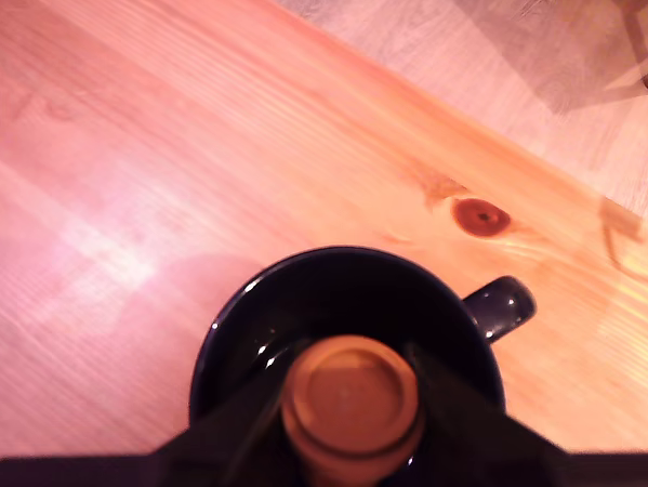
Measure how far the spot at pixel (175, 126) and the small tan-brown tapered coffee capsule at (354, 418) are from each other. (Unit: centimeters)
20.8 centimeters

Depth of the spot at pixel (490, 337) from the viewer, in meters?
0.144 meters

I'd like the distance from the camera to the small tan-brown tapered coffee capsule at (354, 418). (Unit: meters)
0.096 meters

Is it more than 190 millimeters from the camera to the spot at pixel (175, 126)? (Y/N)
Y

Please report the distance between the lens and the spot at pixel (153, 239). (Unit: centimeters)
23.7 centimeters

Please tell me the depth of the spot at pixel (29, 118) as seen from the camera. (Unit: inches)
10.1 inches

